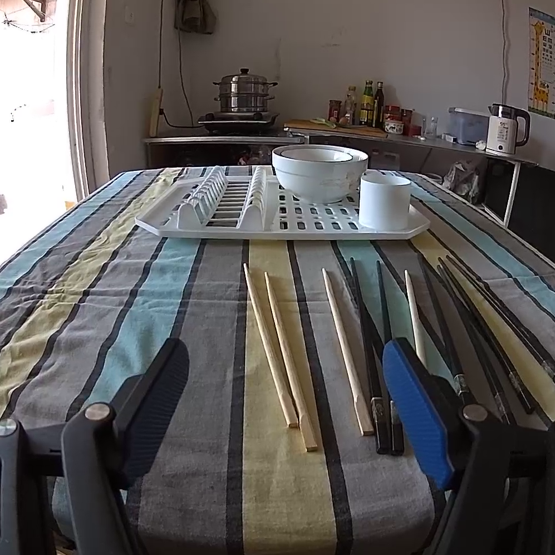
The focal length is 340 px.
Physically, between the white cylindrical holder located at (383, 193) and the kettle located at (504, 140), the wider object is the kettle.
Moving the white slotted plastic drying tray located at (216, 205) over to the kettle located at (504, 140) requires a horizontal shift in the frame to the right.
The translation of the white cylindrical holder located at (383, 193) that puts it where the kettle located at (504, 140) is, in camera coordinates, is 0.851 metres right, 0.424 metres up and 0.825 metres forward.
